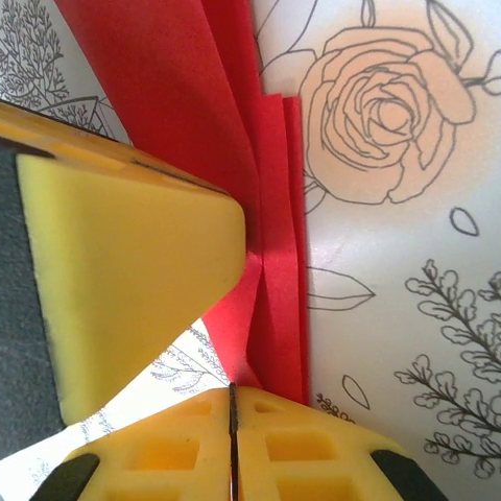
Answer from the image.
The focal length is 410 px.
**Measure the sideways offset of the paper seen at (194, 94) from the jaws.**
Approximately 0.8 centimetres left.

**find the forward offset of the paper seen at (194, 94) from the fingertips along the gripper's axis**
1.6 centimetres forward.

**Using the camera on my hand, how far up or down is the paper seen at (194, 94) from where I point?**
Looks like 6.6 centimetres up.

